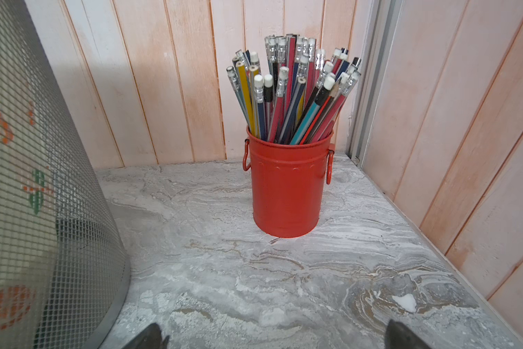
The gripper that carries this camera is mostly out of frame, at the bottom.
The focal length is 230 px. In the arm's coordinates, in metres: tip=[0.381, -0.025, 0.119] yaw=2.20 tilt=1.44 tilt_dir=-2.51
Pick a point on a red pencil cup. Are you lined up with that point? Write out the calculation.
Red pencil cup: pixel (291, 170)
Where the gripper would land if lowered straight down: below the image
Error right in the image ≈ 0.012 m
Error up in the image ≈ 0.168 m
Image right, in the arm's axes = (cos(yaw), sin(yaw)) = (cos(2.20), sin(2.20)) = (-0.589, 0.808)
Image up, in the arm's axes = (-sin(yaw), cos(yaw)) = (-0.808, -0.589)
Move = error right × image right + error up × image up = 0.012 × (-0.589, 0.808) + 0.168 × (-0.808, -0.589) = (-0.143, -0.089) m
New position = tip + move = (0.381, -0.025) + (-0.143, -0.089) = (0.238, -0.114) m
Length of the move = √((-0.143)² + (-0.089)²) = 0.168 m
Lined up (within 0.02 m)? 0.168 ≥ 0.02, so no
